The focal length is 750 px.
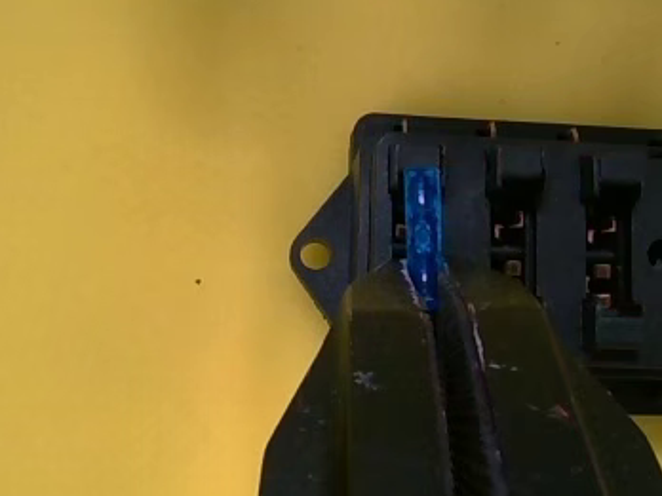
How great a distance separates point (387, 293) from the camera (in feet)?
0.274

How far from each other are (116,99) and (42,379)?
0.049 m

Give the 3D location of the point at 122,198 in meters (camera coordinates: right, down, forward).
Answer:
(-0.036, -0.009, 0.131)

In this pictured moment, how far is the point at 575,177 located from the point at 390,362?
2.32 inches

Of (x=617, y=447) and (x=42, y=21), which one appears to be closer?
(x=617, y=447)

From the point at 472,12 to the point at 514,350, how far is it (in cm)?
8.7

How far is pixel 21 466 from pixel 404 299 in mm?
78

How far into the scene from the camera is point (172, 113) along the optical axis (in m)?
0.133

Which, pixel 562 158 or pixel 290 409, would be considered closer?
pixel 290 409

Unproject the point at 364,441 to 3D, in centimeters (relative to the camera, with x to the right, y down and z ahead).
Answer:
(0.3, 1.6, 6.2)

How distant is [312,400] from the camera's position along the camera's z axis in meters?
0.071

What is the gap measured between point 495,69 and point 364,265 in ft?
0.158

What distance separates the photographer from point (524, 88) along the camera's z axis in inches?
5.40

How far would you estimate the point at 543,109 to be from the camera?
13.7 cm

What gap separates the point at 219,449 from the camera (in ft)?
0.410

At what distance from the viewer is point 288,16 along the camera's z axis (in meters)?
0.136

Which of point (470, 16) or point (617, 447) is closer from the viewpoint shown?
point (617, 447)

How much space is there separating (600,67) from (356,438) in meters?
0.103

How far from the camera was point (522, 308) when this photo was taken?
75 millimetres

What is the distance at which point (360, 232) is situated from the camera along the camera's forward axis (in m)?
0.117

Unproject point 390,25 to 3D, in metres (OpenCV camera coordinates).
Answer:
(0.011, -0.041, 0.137)
